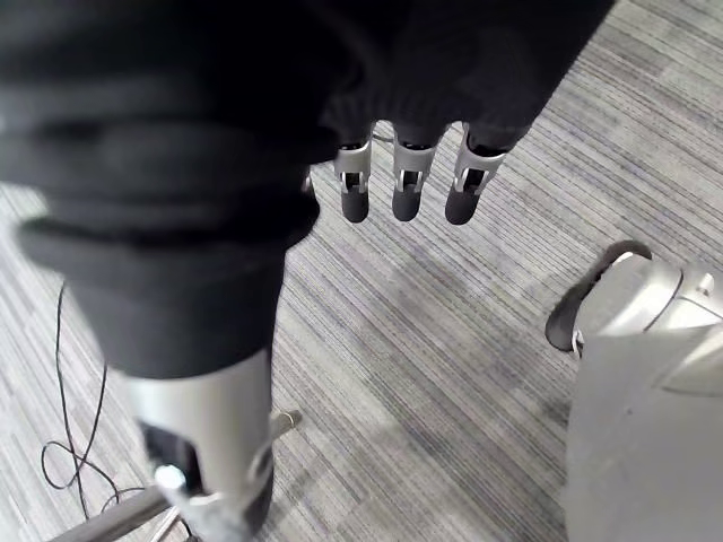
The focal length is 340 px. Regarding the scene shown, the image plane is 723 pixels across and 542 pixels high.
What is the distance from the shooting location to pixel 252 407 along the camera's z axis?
0.232ft

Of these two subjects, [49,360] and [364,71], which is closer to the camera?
[364,71]

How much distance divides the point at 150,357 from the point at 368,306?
1.920 ft

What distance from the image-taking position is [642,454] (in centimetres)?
19.5

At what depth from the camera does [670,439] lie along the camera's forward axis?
18.3 cm

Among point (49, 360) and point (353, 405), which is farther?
point (49, 360)

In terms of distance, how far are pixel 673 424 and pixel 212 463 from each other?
239mm

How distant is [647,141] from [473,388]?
0.458 metres

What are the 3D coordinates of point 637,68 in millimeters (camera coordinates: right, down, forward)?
(428, -324, 505)

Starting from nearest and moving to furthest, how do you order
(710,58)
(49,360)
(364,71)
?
(364,71), (710,58), (49,360)

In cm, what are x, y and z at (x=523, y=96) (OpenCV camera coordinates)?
(4.0, -4.3, 7.9)

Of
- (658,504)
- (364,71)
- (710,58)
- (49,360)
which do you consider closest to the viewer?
(364,71)

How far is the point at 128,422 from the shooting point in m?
0.767

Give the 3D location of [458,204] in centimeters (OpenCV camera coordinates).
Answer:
(5.3, -4.0, 17.2)

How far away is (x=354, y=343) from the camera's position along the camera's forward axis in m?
0.646

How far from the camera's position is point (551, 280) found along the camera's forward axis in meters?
0.548

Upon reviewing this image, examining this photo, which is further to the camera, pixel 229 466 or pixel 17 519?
pixel 17 519

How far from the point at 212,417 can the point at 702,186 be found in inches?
26.96

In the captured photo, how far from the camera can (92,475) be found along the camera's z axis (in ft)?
2.617

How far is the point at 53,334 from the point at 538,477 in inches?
43.27

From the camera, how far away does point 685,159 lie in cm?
48.5

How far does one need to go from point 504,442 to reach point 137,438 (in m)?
0.756

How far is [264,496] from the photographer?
0.278 ft
